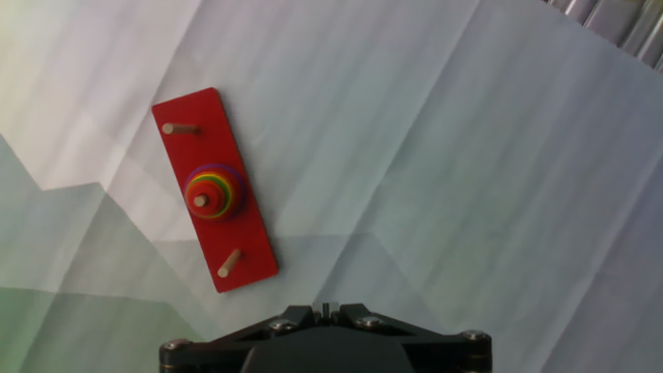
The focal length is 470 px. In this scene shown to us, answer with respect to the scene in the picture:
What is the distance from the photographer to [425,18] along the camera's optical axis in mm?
425

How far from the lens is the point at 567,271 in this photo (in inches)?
17.68

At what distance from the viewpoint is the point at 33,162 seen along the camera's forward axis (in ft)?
1.395

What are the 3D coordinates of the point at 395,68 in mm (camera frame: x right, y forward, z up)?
(55, 428, 103)

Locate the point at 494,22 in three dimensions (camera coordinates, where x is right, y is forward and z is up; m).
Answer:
(0.145, 0.427, 0.145)

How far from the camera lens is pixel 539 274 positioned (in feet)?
1.471

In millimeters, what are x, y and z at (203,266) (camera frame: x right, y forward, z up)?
(-123, 439, -79)

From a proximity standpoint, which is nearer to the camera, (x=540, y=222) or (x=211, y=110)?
(x=211, y=110)

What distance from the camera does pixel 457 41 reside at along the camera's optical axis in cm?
42.8

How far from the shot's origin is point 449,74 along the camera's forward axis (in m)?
0.430

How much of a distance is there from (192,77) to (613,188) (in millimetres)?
405

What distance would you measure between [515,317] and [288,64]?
32.1 cm

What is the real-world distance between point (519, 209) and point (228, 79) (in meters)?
0.296

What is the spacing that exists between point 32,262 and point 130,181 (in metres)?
0.118

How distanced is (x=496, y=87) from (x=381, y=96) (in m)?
0.106

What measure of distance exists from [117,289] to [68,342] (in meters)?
0.069

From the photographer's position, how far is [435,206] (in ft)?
1.444

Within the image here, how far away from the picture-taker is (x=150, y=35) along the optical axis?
418 mm

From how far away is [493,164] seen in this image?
438 mm
